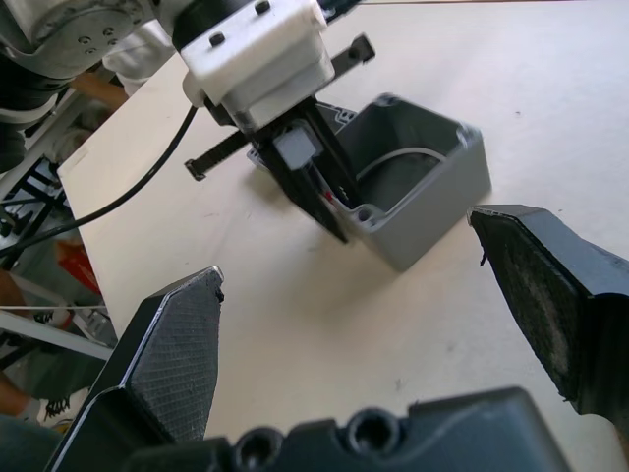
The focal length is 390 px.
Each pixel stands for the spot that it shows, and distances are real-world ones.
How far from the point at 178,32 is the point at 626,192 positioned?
22.3 centimetres

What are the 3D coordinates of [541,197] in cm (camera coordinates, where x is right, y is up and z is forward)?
(11.8, 1.9, 19.9)

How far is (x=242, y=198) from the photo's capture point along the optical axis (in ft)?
1.015

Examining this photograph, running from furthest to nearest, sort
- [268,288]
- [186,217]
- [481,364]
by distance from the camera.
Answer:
[186,217] → [268,288] → [481,364]

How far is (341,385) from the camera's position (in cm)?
17.8

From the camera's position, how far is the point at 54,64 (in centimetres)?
22.0

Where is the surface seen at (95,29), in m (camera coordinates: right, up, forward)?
(-0.121, 0.112, 0.208)

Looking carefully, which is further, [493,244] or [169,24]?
[169,24]

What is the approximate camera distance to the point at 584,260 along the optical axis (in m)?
0.065

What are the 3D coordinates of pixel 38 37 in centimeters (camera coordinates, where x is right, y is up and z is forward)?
(-14.5, 10.3, 19.9)

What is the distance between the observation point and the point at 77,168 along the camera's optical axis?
22.22 inches

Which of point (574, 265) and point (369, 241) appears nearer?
point (574, 265)

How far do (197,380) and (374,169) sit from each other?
18.9 cm

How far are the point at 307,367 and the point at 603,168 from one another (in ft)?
0.599

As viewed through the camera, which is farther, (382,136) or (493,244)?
(382,136)

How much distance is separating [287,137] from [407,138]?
0.088m

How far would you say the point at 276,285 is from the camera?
0.230 meters

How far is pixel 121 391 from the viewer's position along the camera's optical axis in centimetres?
6.4

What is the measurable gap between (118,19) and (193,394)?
0.213m

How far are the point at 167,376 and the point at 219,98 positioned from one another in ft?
0.323

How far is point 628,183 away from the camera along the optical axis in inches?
7.31

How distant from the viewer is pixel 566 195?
0.194 m

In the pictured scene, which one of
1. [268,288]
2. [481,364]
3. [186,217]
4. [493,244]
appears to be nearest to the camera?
[493,244]
